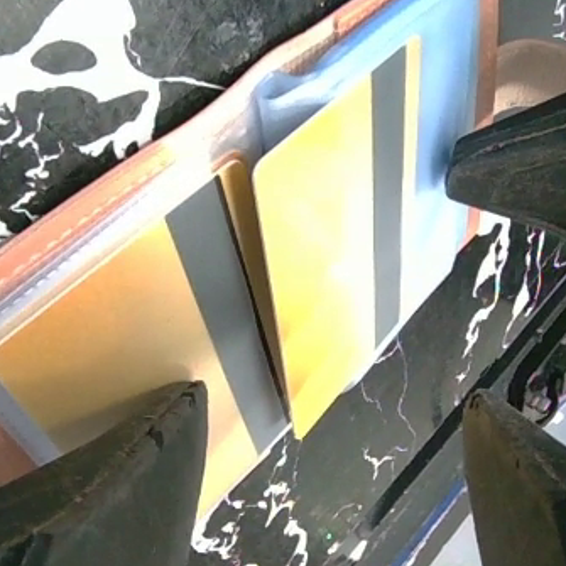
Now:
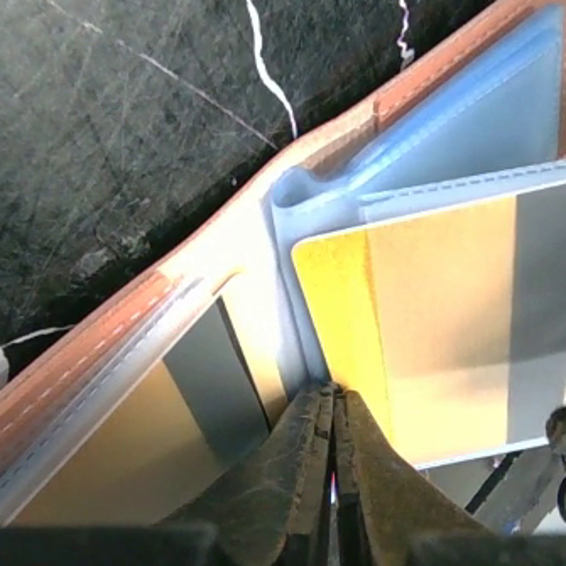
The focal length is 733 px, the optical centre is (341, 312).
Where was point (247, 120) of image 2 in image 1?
out of view
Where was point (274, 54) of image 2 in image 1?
out of view
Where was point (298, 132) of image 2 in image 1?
out of view
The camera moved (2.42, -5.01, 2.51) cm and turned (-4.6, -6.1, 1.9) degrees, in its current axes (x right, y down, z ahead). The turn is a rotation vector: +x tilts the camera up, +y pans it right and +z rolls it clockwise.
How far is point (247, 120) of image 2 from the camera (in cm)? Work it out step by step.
In image 1: out of view, so can't triangulate
Depth by eye ≈ 10.3 cm
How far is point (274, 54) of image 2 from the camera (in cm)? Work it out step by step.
In image 1: out of view, so can't triangulate
Depth by eye ≈ 10.0 cm
